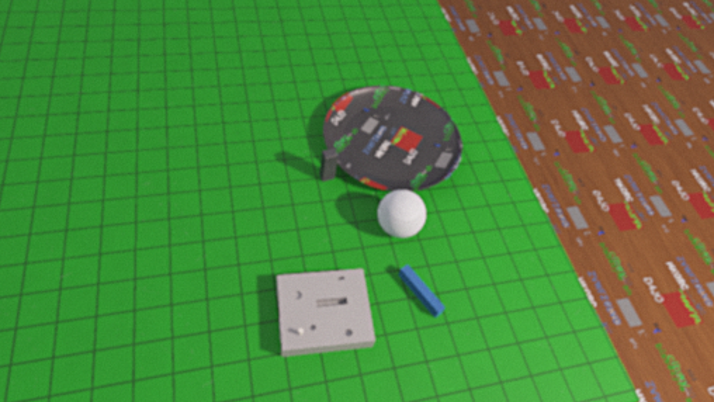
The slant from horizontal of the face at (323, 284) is 0°.
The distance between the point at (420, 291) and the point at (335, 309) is 11.7 centimetres.
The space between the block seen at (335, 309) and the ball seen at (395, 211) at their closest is 6.7 centimetres.
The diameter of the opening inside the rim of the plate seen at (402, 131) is 22.3 centimetres.
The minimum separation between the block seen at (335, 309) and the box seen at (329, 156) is 16.0 centimetres.
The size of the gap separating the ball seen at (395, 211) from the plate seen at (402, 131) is 1.7 centimetres.
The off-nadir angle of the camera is 36°.
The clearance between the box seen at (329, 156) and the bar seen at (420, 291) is 18.0 centimetres.
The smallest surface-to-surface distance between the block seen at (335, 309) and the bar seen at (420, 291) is 5.3 centimetres.
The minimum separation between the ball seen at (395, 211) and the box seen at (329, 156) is 8.8 centimetres.
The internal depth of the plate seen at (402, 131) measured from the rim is 1.7 centimetres.
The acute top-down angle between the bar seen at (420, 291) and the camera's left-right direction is 52°.
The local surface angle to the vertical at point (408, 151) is 90°.
